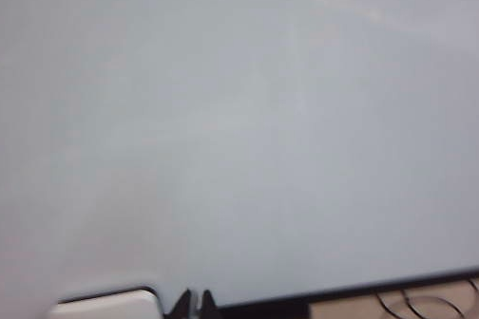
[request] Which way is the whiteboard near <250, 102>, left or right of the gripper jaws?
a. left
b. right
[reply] b. right
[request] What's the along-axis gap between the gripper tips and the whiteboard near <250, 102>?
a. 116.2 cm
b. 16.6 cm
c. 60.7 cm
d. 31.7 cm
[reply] d. 31.7 cm
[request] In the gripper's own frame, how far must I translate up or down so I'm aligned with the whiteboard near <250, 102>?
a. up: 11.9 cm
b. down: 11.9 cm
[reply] b. down: 11.9 cm
